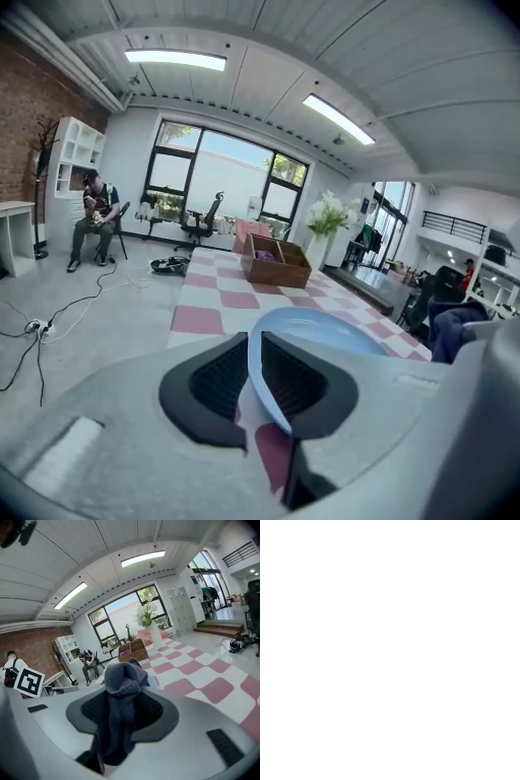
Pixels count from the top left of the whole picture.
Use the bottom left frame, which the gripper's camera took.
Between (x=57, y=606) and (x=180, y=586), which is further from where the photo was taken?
(x=180, y=586)

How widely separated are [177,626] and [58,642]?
4746mm

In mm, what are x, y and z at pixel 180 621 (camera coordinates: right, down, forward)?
(2006, -1081, 2615)

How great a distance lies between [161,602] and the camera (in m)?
3.042

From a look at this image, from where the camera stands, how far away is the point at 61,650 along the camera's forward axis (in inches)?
91.30

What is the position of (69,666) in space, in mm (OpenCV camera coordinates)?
(-2374, 650, 2476)

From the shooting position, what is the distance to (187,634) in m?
2.605

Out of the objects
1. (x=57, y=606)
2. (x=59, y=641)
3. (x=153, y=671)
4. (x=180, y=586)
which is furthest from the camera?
(x=180, y=586)

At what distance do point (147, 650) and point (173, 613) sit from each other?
9.877ft

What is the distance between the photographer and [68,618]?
2.954 m

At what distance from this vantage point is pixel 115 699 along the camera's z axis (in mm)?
80

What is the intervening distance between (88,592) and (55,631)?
2.131 metres

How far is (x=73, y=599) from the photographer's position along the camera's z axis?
209.0cm

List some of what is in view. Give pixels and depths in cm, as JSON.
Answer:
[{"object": "cloth", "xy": [122, 693], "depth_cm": 7.7}]

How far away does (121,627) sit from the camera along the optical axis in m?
3.466

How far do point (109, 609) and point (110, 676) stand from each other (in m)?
3.881

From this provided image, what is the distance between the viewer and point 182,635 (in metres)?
2.738

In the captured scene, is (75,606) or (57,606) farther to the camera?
(75,606)
